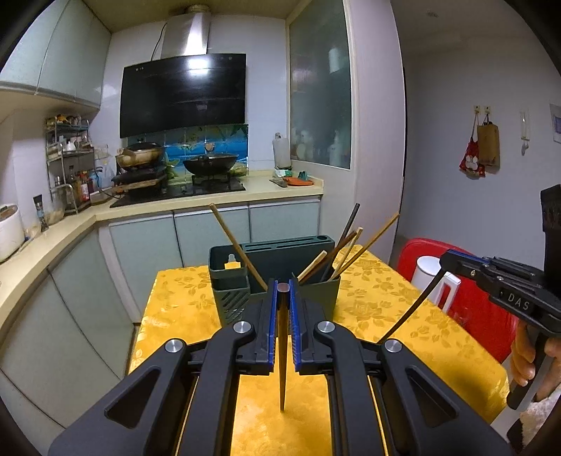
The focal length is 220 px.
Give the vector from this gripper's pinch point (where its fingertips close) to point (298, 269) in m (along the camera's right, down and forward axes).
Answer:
(0.033, 0.027, 0.237)

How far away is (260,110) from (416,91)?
5.399ft

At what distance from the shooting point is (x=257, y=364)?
0.217ft

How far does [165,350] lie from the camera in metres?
0.063

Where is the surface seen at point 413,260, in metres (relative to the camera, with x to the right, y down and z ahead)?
(0.561, 0.112, 0.777)

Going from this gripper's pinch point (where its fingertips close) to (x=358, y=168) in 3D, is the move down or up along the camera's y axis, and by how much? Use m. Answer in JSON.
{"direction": "up", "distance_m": 0.301}

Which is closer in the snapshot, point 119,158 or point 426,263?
point 426,263

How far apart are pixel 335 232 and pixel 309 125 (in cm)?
65.4

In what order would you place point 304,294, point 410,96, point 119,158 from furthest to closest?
point 410,96 → point 119,158 → point 304,294

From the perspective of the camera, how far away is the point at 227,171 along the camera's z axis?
117.8cm

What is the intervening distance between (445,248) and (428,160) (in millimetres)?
1470

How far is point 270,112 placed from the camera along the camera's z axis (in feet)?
4.547

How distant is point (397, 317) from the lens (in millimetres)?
390

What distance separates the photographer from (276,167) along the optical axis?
4.907ft

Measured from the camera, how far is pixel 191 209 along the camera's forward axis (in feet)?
3.082

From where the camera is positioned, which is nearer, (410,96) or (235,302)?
(235,302)

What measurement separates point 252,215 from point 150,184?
54.5 centimetres

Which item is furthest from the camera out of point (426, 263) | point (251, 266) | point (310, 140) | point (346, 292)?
point (310, 140)

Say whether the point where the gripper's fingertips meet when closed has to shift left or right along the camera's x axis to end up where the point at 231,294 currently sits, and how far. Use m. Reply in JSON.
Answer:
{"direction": "left", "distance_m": 0.072}

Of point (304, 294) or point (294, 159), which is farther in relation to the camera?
point (294, 159)

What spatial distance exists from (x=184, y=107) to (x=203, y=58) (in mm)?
372

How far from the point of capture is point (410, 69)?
1465 mm

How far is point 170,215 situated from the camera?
35.78 inches

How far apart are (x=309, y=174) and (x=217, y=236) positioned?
2.071ft

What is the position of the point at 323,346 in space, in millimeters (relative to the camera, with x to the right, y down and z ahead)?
(16, 43, 72)

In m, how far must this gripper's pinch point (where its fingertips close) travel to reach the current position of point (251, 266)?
0.167

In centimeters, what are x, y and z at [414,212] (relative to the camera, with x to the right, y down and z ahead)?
(143.4, -22.3, 198.6)
